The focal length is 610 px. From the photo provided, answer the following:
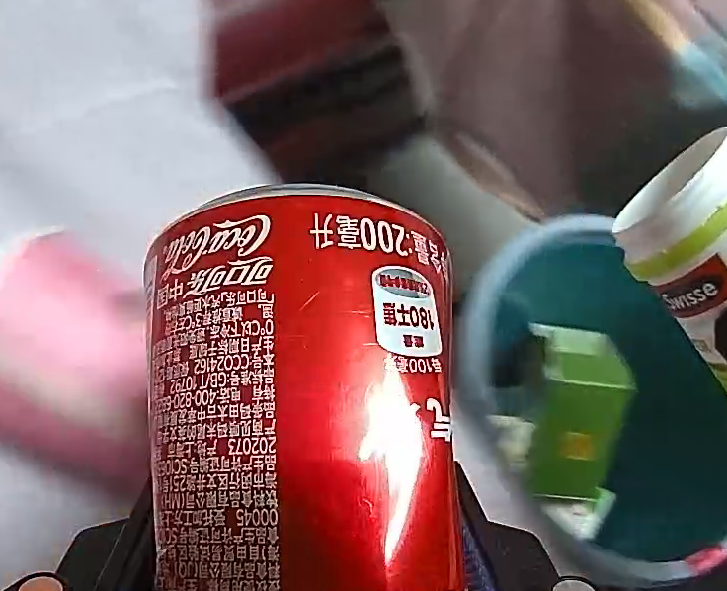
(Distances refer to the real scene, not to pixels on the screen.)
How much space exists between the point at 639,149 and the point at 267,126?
1.281 feet

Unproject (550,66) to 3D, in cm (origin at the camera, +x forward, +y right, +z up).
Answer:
(41.3, 14.0, 16.9)

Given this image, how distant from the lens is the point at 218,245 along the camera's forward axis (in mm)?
88

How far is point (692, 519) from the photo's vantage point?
0.36 metres

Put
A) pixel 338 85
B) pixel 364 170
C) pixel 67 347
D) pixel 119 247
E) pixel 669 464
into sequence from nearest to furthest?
1. pixel 67 347
2. pixel 119 247
3. pixel 669 464
4. pixel 338 85
5. pixel 364 170

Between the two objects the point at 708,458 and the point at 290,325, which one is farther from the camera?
the point at 708,458

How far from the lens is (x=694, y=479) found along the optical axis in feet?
1.28

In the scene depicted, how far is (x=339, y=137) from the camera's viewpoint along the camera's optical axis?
744 millimetres

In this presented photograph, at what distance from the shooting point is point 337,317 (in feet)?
0.27

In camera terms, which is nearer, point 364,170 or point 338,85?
point 338,85

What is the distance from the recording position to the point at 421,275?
0.09m

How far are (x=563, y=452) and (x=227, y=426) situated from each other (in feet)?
1.20

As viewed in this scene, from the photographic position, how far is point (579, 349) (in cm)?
44.5

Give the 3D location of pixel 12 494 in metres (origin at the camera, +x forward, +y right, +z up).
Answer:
(0.180, -0.123, -0.070)

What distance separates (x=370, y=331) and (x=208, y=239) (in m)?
0.03

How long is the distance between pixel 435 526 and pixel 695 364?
405mm

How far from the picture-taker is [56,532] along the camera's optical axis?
0.582 feet
